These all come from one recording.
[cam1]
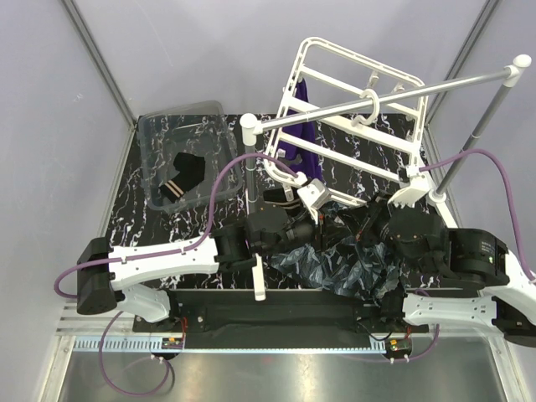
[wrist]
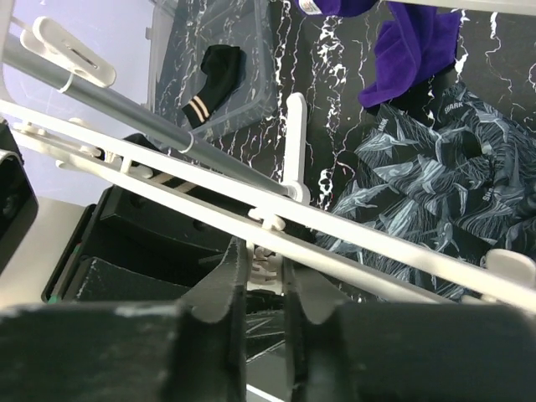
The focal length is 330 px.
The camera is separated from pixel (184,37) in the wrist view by 852 millimetres.
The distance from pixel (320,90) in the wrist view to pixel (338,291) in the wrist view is 541 millimetres.
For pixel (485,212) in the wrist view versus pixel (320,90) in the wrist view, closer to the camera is pixel (485,212) in the wrist view.
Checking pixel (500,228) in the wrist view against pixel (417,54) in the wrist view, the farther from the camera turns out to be pixel (417,54) in the wrist view.
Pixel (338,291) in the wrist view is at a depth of 88 millimetres.
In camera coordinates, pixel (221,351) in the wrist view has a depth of 51 millimetres.
